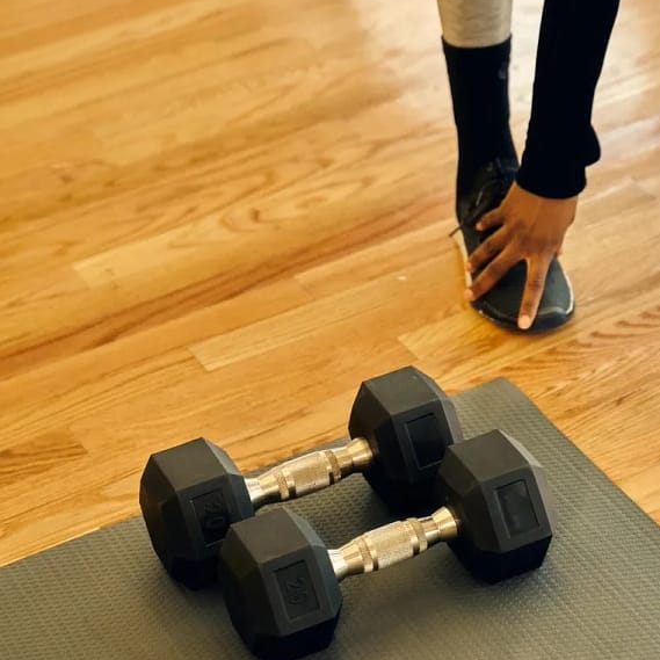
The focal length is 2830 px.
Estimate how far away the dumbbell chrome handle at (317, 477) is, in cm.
236.4
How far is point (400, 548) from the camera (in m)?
2.29
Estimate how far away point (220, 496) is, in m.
2.36
